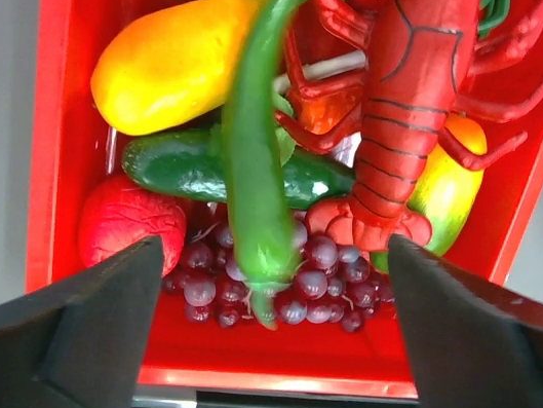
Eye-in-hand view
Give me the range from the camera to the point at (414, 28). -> about 18.5 cm
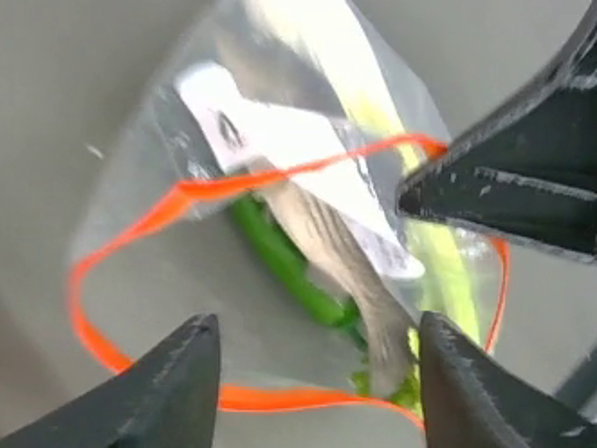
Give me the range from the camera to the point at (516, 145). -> about 24.9 cm
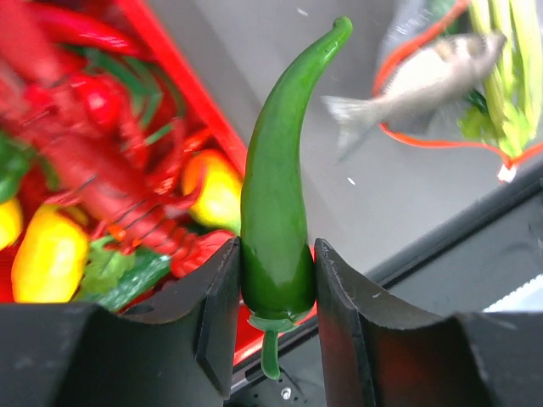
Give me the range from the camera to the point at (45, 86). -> about 23.3 cm
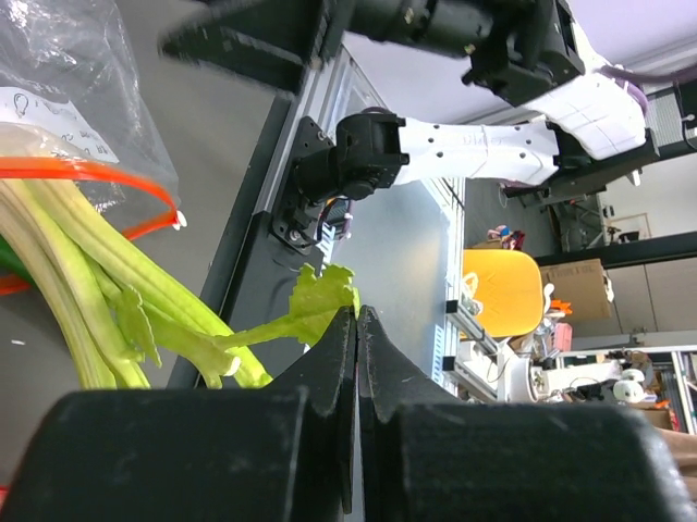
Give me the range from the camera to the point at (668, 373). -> about 308.7 cm
